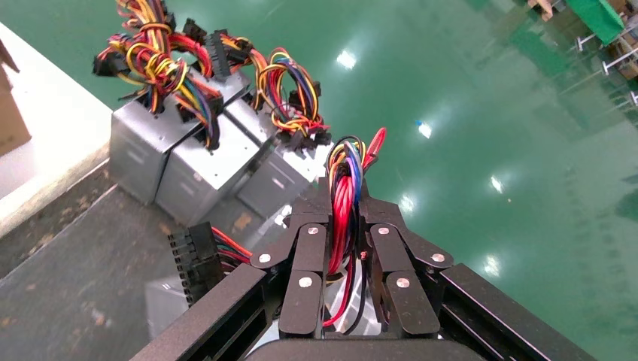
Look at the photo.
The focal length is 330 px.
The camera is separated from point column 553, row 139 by 280.9 cm.
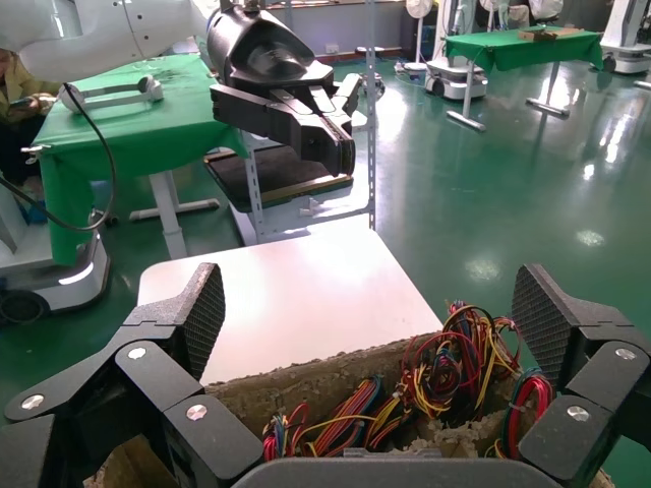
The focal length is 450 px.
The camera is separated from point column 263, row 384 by 42.7 cm.
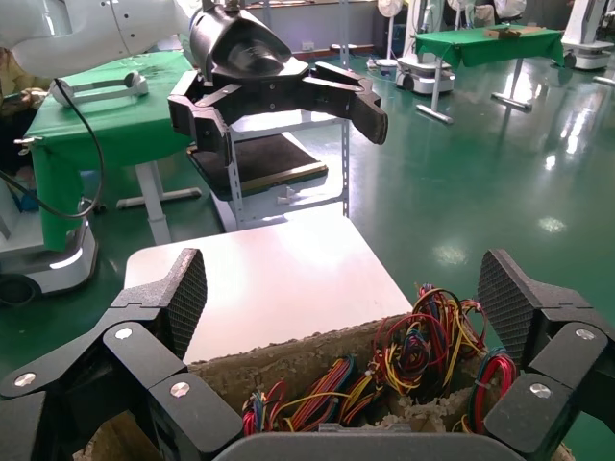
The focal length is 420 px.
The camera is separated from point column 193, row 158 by 220.4 cm.
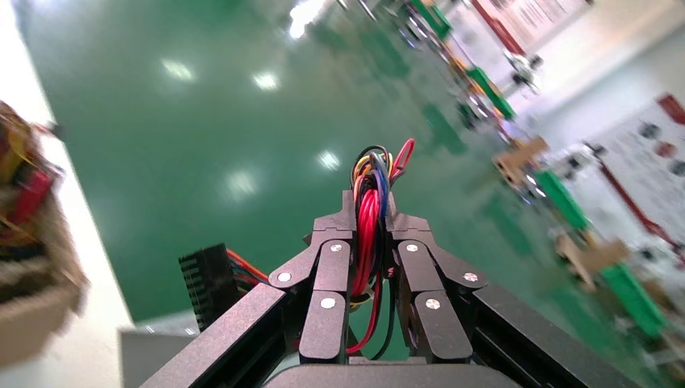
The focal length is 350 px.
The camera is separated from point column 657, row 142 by 508.2 cm.
